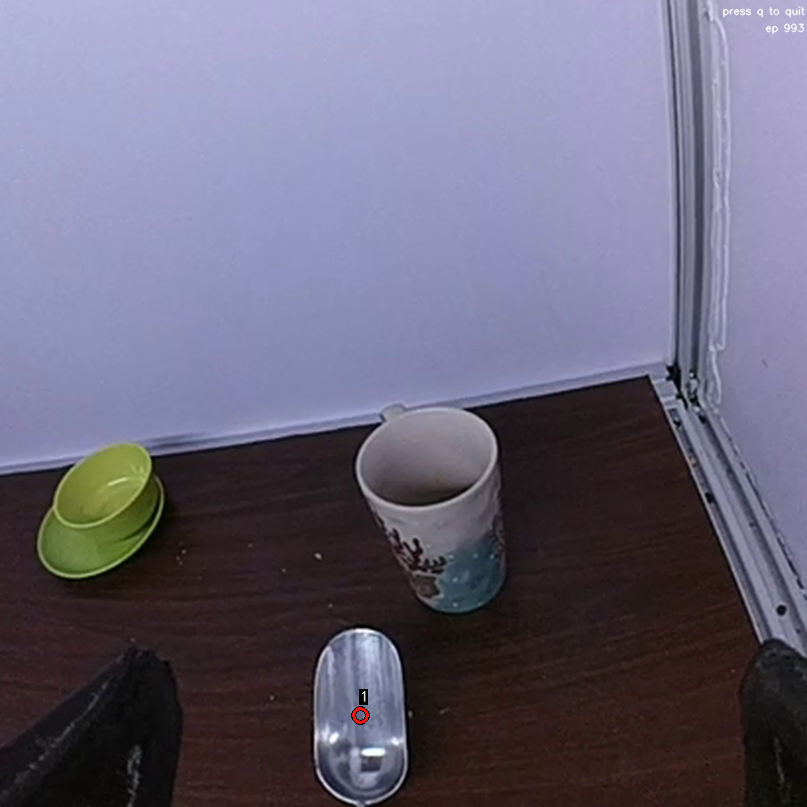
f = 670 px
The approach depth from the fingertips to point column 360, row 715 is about 7.3 in.
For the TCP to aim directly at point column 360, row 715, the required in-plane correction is 2.2 in to the left and 11.2 in down.
